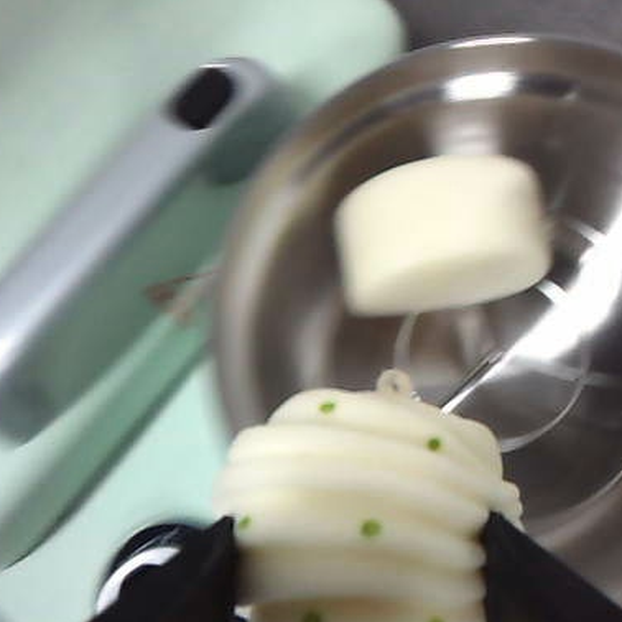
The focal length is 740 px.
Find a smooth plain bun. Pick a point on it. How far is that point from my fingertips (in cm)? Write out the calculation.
Where the fingertips would meet: pixel (362, 541), depth ≈ 12.3 cm
Smooth plain bun: pixel (443, 229), depth ≈ 20.9 cm
Forward = object depth - fingertip depth = 20.9 - 12.3 = 8.6 cm
Right of the fingertips ≈ 2.3 cm
Down from the fingertips ≈ -6.7 cm
Distance = √(forward² + right² + down²) = √(8.6² + 2.3² + (-6.7)²) = 11.1 cm
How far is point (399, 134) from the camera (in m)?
0.21
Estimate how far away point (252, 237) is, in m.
0.20
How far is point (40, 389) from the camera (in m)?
0.23
